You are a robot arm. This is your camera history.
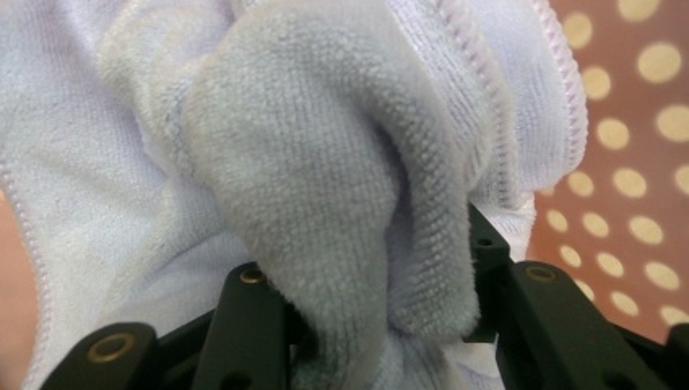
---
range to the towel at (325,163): 2.5 in
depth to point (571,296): 2.6 in
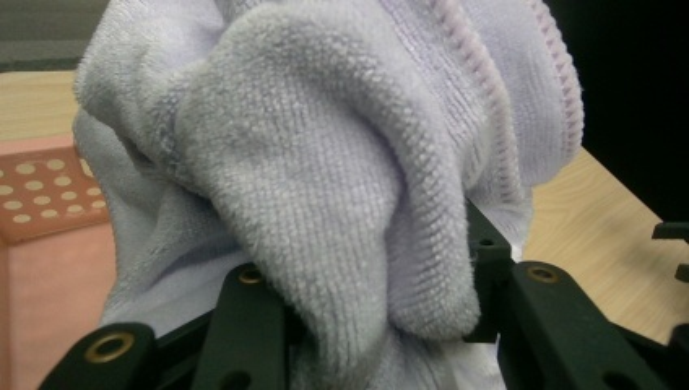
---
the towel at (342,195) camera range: 2.5 in
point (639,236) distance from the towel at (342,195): 25.2 in
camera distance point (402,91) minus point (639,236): -18.2 in
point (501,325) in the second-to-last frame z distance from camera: 3.0 in
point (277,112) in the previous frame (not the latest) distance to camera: 2.5 in
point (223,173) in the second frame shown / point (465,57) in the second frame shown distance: 2.1 in
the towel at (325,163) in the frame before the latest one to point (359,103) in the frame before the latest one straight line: 0.5 in
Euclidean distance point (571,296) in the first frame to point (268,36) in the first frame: 2.9 in
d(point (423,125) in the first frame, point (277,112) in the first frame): 1.0 in
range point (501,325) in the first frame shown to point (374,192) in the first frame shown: 1.6 in
